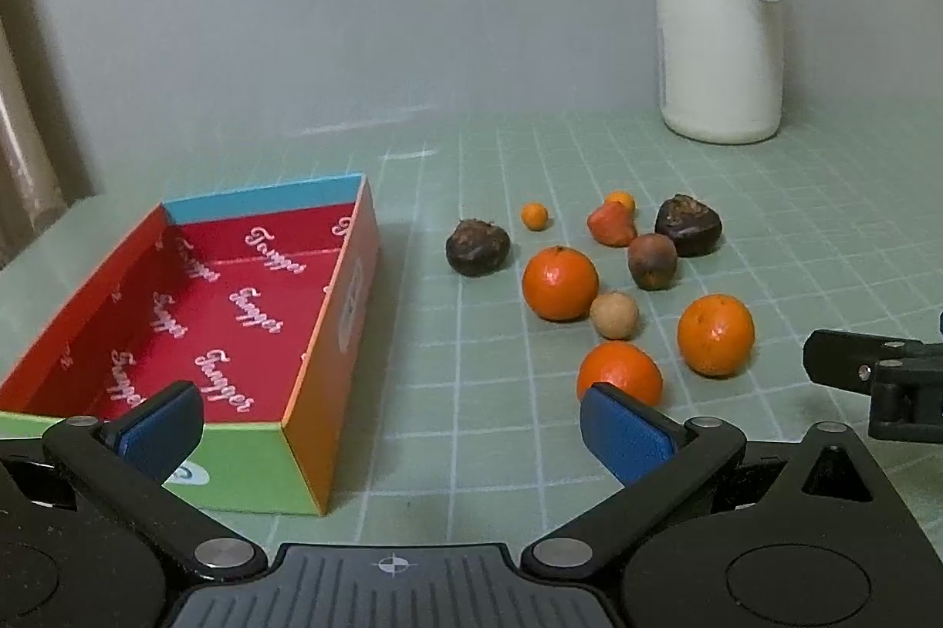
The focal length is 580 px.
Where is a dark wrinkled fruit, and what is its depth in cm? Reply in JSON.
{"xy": [478, 248], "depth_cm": 35.4}
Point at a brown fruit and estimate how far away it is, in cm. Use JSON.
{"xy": [654, 255], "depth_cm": 30.2}
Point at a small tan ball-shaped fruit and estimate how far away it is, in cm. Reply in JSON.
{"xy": [615, 315], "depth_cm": 27.2}
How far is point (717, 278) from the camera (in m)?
0.31
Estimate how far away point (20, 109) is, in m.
0.62
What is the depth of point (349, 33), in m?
0.60
